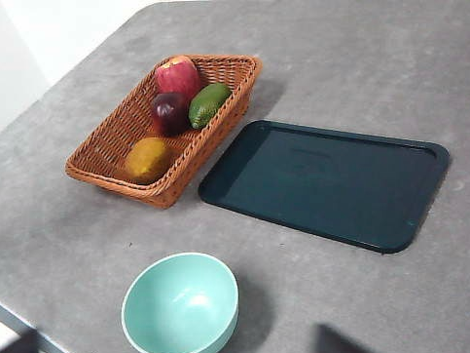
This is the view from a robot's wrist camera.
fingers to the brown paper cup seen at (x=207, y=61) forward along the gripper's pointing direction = can't see any brown paper cup
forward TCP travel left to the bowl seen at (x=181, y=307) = 12 in
